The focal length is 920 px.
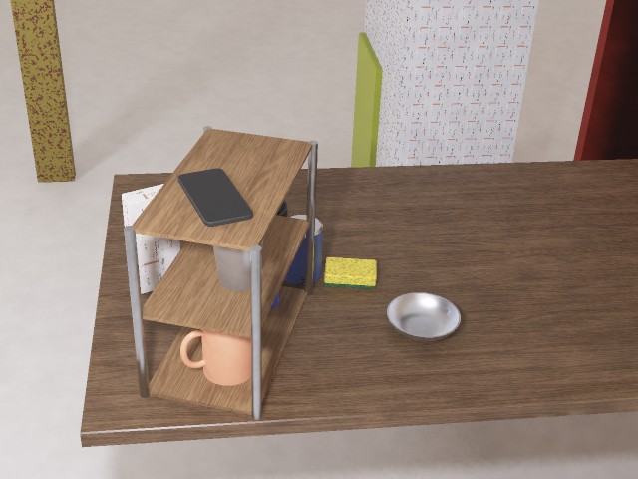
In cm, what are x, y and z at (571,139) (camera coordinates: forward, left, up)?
(367.5, -101.4, 40.2)

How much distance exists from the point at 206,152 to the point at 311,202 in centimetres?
20.1

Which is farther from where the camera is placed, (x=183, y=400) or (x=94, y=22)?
(x=94, y=22)

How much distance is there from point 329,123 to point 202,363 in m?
2.417

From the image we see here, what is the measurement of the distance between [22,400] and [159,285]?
1.114 metres

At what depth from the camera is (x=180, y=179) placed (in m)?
1.337

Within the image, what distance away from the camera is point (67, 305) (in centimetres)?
264.5

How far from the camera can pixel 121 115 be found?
3.723 meters

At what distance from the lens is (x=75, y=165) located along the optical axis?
335.6 centimetres

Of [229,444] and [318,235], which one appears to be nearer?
[318,235]

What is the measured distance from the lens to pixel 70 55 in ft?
13.917

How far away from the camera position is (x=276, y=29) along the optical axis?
462.2cm

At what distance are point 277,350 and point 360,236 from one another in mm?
393

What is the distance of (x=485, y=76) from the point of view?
7.770ft

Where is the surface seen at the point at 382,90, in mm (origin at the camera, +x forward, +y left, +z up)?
(2597, -179, 423)

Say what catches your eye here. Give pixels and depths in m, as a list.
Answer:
- bowl (423, 316): 1.579 m
- sponge (350, 273): 1.643 m

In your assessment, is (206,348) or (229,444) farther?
(229,444)

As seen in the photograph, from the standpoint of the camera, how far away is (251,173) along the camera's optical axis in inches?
54.20
